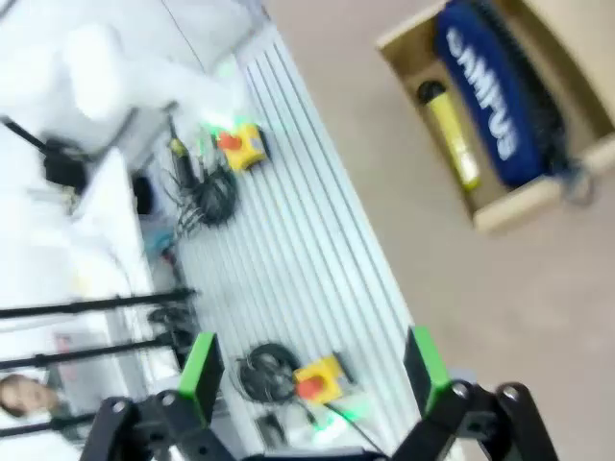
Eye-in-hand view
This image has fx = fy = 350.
In the real scene, the yellow-and-black utility knife seen at (452, 134) and the spot at pixel (383, 239) are separated by 16 centimeters, point to point.
Going straight from the spot at pixel (277, 287) to the spot at pixel (126, 143) covers 157 centimeters.
Relative to the camera, the yellow-and-black utility knife seen at (452, 134) sits at a depth of 39 centimeters.
From the viewpoint of this photo, the spot at pixel (579, 326) is 30 centimeters away.
Measured from the camera, the spot at pixel (277, 287) is 73 centimeters away.
The camera is separated from the spot at pixel (253, 314) by 77 centimeters.
